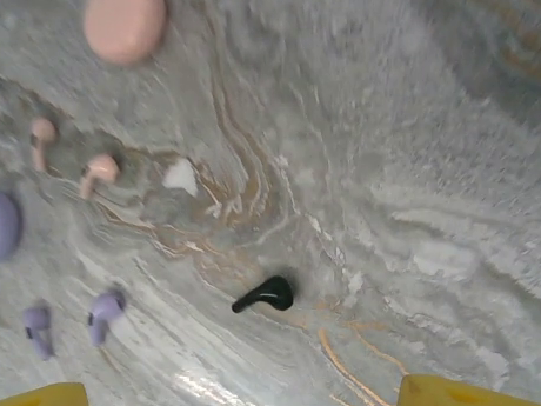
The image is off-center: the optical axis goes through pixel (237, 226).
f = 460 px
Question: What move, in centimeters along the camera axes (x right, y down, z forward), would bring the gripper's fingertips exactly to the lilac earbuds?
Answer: (-7.4, 1.1, 16.0)

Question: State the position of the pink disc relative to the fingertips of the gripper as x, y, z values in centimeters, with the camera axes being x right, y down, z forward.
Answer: (-6.0, -14.5, 14.6)

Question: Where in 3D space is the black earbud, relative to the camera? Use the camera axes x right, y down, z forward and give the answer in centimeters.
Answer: (1.3, 3.0, 20.9)

